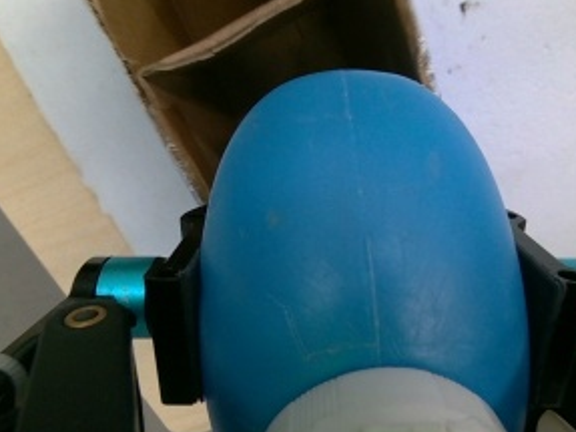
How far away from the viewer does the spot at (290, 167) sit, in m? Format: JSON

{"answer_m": 0.079}

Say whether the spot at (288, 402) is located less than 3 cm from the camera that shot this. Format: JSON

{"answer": false}

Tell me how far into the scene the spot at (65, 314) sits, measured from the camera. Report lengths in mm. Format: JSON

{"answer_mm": 74}

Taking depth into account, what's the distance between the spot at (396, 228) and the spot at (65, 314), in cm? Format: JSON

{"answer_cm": 5.7}

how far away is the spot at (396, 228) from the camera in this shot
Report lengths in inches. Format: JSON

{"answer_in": 2.9}

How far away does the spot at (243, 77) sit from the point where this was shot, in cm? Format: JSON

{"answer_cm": 31.5}

